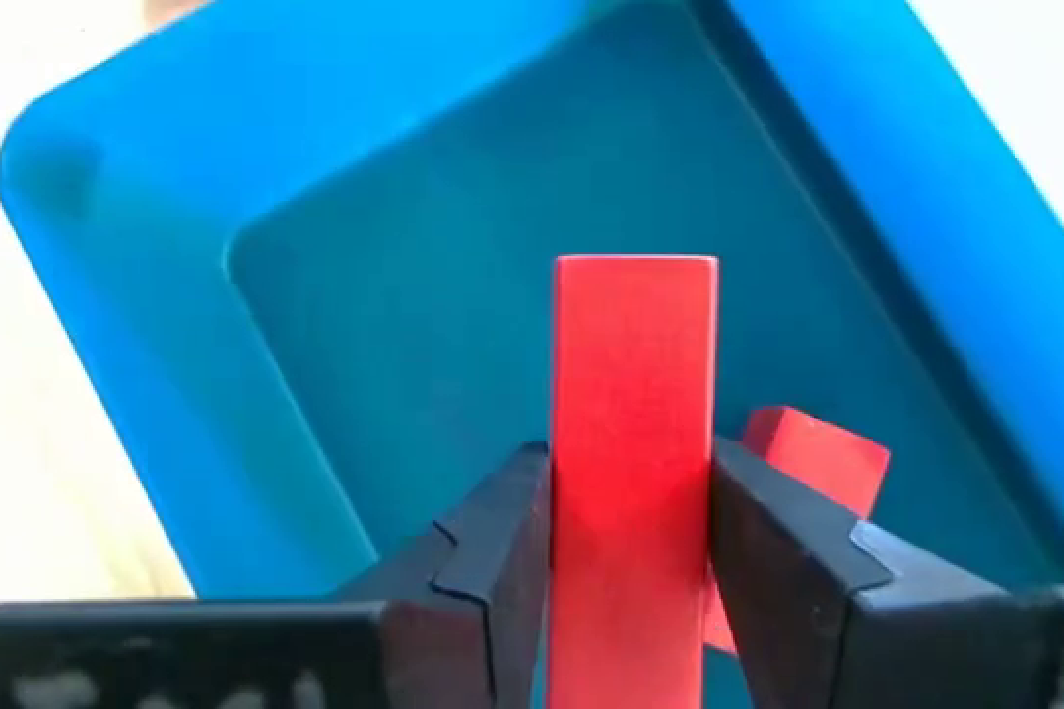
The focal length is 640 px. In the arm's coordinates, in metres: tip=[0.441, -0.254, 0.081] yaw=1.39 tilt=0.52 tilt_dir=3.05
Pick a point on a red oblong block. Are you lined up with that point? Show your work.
Red oblong block: pixel (635, 434)
Going straight down, the gripper lands at: (629, 464)
Error right in the image: about -0.001 m
Error up in the image: about 0.004 m
Image right, in the arm's axes = (cos(yaw), sin(yaw)) = (cos(1.39), sin(1.39)) = (0.180, 0.984)
Image up, in the arm's axes = (-sin(yaw), cos(yaw)) = (-0.984, 0.180)
Move = error right * image right + error up * image up = -0.001 * (0.180, 0.984) + 0.004 * (-0.984, 0.180) = (-0.004, 0.000) m
Goal = tip + move = (0.441, -0.254) + (-0.004, 0.000) = (0.437, -0.254) m
Distance to move = sqrt((-0.004)^2 + 0.000^2) = 0.004 m
Lined up (within 0.02 m)? 0.004 < 0.02, so yes
